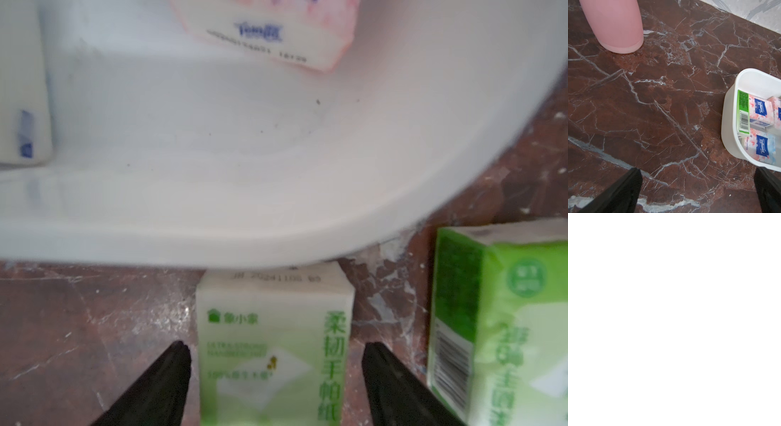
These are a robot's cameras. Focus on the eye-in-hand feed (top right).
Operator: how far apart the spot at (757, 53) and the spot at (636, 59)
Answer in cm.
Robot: 33.2 centimeters
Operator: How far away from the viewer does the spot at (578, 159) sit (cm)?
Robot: Close to 19.2 centimeters.
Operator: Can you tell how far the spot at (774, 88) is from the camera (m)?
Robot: Somewhere near 0.225 meters.
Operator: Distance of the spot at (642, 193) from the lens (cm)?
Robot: Around 18.5 centimeters.
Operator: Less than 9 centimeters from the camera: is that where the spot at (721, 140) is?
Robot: no
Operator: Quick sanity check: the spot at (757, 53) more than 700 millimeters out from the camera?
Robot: no
